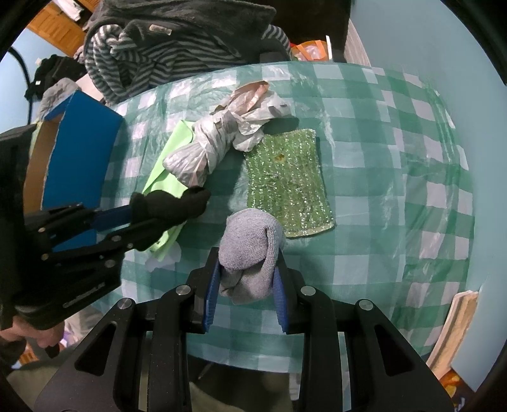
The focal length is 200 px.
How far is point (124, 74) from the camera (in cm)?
37.8
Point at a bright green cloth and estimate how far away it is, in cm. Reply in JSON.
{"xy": [161, 179], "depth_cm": 22.6}
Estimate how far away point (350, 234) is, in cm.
16.9
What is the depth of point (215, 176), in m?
0.211
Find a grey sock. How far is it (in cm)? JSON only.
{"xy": [250, 242], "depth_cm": 10.2}
